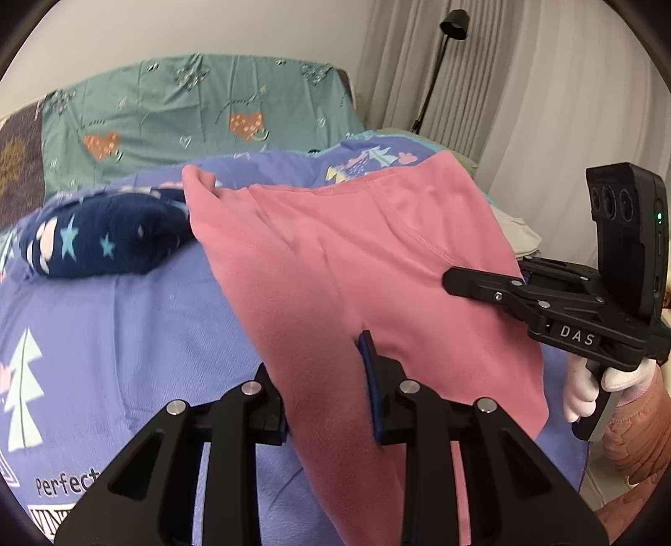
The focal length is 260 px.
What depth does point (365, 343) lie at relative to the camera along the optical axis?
0.107 meters

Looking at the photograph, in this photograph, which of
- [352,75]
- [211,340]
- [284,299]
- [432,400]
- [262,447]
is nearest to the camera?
[432,400]

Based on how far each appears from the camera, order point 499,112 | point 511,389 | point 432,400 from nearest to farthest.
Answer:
point 432,400 → point 511,389 → point 499,112

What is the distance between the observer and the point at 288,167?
0.689 metres

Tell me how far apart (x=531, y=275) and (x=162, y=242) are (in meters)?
0.381

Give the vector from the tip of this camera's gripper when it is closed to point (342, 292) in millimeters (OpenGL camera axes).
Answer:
(6, 23, -32)

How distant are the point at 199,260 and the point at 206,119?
0.793 meters

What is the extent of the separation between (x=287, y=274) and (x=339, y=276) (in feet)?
0.238

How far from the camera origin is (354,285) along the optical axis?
0.167m

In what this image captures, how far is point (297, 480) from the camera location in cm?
13.3

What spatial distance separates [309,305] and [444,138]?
1293mm

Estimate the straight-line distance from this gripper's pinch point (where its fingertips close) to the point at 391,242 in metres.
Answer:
0.081

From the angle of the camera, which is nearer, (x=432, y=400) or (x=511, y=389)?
(x=432, y=400)

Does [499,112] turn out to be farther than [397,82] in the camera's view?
No

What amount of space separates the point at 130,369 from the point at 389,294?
8.72 inches

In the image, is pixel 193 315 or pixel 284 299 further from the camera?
pixel 193 315

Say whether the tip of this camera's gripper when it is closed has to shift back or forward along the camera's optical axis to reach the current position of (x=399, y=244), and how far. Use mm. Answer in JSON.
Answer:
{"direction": "forward", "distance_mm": 42}

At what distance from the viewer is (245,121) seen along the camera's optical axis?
855 millimetres

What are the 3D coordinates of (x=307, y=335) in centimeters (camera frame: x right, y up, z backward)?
(-0.9, -2.1, -8.8)

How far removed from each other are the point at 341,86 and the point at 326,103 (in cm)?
13.9

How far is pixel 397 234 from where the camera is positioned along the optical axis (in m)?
0.174

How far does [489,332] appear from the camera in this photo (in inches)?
5.55

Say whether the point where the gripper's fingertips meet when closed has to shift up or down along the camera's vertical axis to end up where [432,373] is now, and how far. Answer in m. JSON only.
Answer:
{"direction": "down", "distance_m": 0.026}

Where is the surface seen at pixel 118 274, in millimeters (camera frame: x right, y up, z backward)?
(-266, -1, -238)

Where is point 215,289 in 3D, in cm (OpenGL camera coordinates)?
(-12.6, -1.6, -25.8)

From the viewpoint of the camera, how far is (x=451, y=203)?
0.544 feet

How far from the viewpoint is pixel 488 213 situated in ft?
0.490
